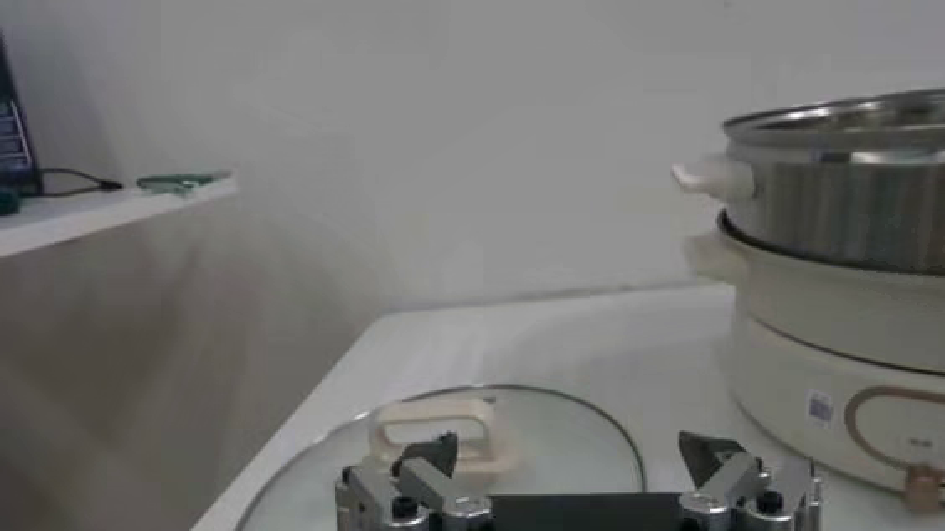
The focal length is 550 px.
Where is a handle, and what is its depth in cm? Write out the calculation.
Position in the image: (716, 176)
Edge pixels: (674, 178), (754, 178)
Size in the image = 754 - 674 = 80 px
Physical size ≈ 5.2 cm
Depth = focal length × physical size / size in the image = 550 × 5.2 / 80 = 35.8 cm
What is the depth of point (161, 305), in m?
0.789
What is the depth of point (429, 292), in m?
0.756
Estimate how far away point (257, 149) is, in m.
0.700
